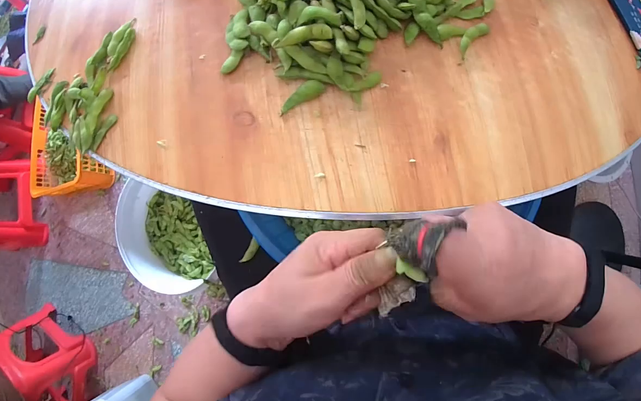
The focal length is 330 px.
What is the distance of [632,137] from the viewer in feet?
0.788

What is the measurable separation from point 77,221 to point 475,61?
56.94 inches

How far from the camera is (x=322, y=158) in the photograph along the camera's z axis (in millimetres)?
264

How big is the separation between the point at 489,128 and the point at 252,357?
0.888 feet

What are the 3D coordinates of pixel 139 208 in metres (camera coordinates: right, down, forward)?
(-0.471, 0.010, 0.772)

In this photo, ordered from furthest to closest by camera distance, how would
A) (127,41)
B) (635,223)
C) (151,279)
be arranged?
(635,223)
(151,279)
(127,41)

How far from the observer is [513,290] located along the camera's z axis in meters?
0.161

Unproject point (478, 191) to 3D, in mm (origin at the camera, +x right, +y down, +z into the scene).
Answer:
(129, -10, 252)

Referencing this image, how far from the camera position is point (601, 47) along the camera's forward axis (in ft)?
0.808

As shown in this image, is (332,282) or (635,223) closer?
(332,282)

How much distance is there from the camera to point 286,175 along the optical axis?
0.265m

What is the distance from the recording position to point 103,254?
42.81 inches

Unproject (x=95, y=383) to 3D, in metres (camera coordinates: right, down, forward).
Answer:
(-1.024, 0.749, 1.048)

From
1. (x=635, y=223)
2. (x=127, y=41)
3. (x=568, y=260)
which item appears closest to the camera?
(x=568, y=260)

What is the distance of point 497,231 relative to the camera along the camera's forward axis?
0.171 meters

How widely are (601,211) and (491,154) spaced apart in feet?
3.779

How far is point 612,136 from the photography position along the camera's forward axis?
243 mm

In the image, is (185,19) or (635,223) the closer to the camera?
(185,19)

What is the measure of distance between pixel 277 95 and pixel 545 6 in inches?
11.80

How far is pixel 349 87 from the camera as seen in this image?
0.252 m

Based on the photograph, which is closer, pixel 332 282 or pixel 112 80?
pixel 332 282

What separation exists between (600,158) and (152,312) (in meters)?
1.291

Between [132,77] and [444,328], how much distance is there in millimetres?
395
